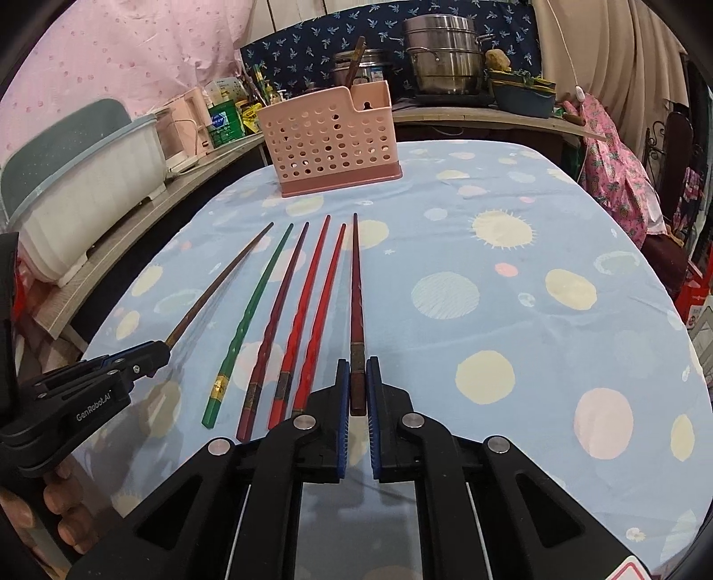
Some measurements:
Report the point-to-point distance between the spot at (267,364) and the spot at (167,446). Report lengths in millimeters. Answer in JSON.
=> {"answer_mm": 101}
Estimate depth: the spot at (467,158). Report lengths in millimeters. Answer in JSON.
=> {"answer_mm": 392}
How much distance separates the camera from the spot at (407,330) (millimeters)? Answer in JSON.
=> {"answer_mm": 177}
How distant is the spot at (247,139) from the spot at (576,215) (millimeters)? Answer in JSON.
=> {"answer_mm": 826}
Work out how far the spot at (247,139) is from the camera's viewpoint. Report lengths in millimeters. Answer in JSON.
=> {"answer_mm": 679}
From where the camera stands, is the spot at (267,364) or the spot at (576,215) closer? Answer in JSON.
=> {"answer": "spot at (267,364)"}
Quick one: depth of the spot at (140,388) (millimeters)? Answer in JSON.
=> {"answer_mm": 179}
